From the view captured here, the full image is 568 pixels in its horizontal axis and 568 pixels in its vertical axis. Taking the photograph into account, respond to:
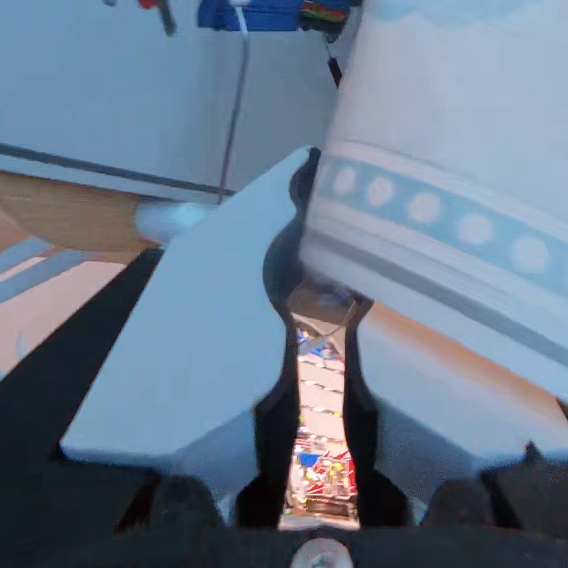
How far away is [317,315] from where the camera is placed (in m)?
0.62

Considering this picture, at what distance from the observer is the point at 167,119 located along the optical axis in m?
0.15

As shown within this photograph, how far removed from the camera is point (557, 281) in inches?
2.78

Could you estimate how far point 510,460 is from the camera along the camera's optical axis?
0.217ft

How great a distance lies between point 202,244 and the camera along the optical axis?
3.89 inches

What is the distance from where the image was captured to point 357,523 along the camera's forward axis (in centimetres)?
41.7

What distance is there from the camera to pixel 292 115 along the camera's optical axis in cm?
18.8

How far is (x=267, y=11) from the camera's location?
0.527 ft

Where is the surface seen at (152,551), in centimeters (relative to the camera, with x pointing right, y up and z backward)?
(-1.2, -2.4, -5.7)

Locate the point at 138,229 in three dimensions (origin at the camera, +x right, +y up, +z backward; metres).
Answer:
(-0.043, 0.018, -0.166)

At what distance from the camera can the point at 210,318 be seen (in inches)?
3.35
